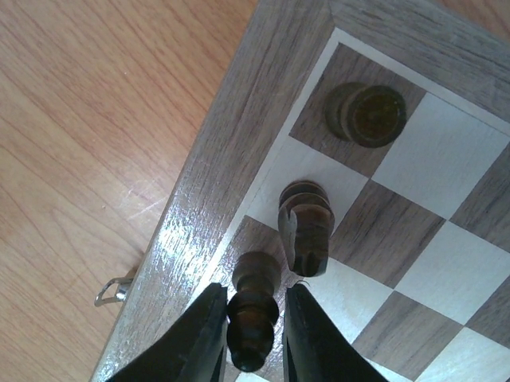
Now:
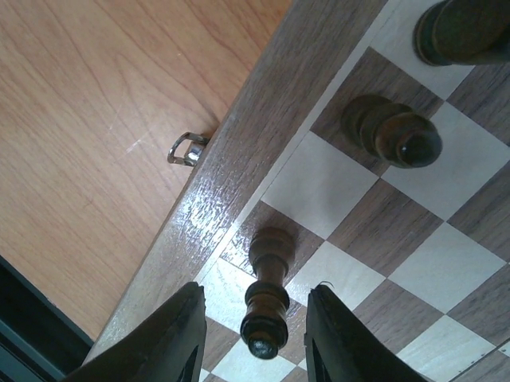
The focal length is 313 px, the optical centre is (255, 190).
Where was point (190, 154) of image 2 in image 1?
[118, 294]
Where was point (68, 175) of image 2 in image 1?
[20, 308]
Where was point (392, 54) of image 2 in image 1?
[266, 219]
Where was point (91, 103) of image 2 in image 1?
[34, 247]
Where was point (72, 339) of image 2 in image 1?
out of view
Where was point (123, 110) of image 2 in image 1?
[63, 251]
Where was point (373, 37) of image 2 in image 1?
[247, 207]
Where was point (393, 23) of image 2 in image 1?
[261, 196]
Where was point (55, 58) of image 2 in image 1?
[0, 214]
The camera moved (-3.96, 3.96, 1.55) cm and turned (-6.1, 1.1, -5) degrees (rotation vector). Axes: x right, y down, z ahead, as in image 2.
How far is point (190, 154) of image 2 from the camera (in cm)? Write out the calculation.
Match in image 1: (118, 294)
Lens distortion: small
Without the rotation = (118, 294) rotated by (6.1, -1.1, 5) degrees = (108, 247)
Shift in y = 247 − 154 = 93 px
Pixels from centre = 247 − 190 = 57 px
Depth = (focal length × move down − pixels from centre × move ahead) / shift = (313 × 3.96 − 57 × 1.55) / 93 = (1239.48 − 88.35) / 93 = 1151.13 / 93 = 12.4 cm
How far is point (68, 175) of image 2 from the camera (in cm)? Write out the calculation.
Match in image 1: (20, 308)
Lens distortion: small
Without the rotation = (20, 308) rotated by (6.1, -1.1, 5) degrees = (10, 252)
Shift in y = 252 − 175 = 77 px
Pixels from centre = 252 − 190 = 62 px
Depth = (focal length × move down − pixels from centre × move ahead) / shift = (313 × 3.96 − 62 × 1.55) / 77 = (1239.48 − 96.1) / 77 = 1143.38 / 77 = 14.8 cm
